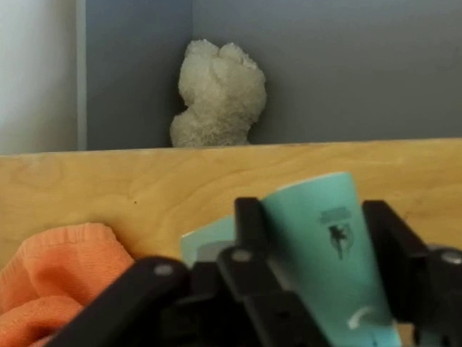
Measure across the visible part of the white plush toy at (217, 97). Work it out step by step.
True size: about 8.7 cm
Edges: (179, 91), (264, 105)
Size in the image = sqrt((264 - 179)^2 + (105 - 91)^2) = 86 px
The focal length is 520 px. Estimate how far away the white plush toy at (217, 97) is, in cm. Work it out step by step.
Distance = focal length * true size / size in the image = 520 * 8.7 / 86 = 52.6 cm
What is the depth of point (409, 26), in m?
0.458
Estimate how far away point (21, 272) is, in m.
0.397
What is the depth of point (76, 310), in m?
0.324
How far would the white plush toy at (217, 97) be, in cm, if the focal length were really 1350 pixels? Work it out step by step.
Distance = focal length * true size / size in the image = 1350 * 8.7 / 86 = 136.6 cm
